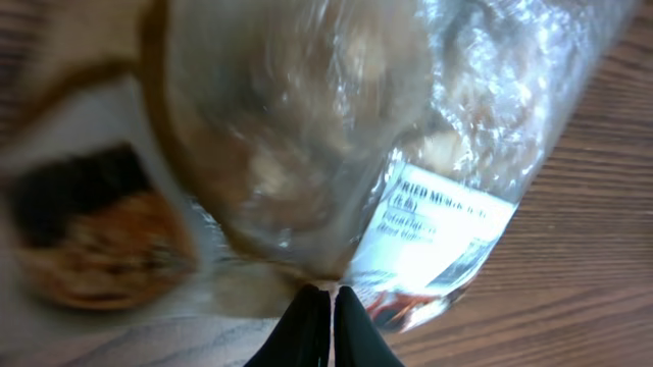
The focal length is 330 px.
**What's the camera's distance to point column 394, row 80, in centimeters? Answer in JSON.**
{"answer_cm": 10.1}

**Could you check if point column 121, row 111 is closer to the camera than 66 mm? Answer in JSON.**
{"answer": false}

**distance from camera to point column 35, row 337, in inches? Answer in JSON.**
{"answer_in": 4.3}

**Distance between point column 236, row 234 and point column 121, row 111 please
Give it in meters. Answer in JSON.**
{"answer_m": 0.049}

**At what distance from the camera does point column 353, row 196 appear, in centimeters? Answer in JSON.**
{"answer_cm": 11.1}

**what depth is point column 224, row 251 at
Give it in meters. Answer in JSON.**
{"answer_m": 0.111}

